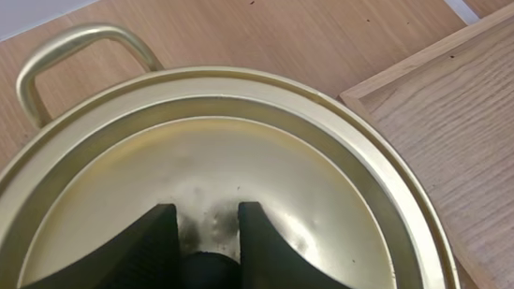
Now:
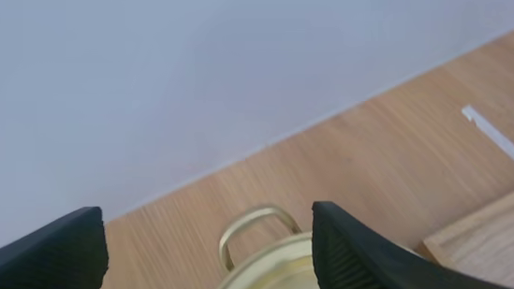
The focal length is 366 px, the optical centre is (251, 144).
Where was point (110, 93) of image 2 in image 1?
out of view
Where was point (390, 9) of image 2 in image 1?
out of view
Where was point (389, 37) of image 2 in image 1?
out of view
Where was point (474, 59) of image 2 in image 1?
out of view
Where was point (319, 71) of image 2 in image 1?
out of view
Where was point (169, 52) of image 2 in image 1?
out of view
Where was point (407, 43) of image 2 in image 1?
out of view
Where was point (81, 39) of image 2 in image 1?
out of view
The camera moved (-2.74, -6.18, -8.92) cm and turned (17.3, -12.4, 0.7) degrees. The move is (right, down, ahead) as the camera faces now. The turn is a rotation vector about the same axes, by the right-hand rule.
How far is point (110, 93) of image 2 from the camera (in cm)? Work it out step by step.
Same point in image 1: out of view, so can't triangulate
Depth ≈ 24.0 cm
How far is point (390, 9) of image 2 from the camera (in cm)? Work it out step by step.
Same point in image 1: out of view, so can't triangulate
Depth ≈ 29.5 cm
